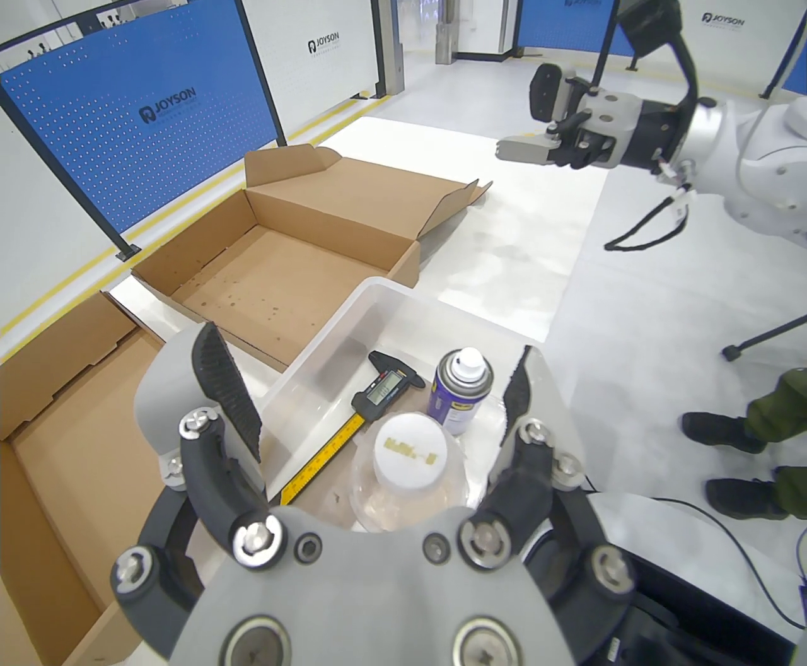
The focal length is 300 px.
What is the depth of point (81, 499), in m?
0.283
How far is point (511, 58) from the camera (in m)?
3.554
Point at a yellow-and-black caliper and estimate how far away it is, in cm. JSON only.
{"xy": [377, 397], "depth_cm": 31.0}
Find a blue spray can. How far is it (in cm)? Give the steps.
Position in the image: (460, 391)
Endpoints: (435, 373), (481, 402)
Apparent size = √((481 − 435)² + (402 − 373)²) = 54 px
Physical size ≈ 4.0 cm
Depth = focal length × physical size ÷ apparent size = 300 × 4.0 ÷ 54 = 22.2 cm
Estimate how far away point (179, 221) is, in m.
2.025
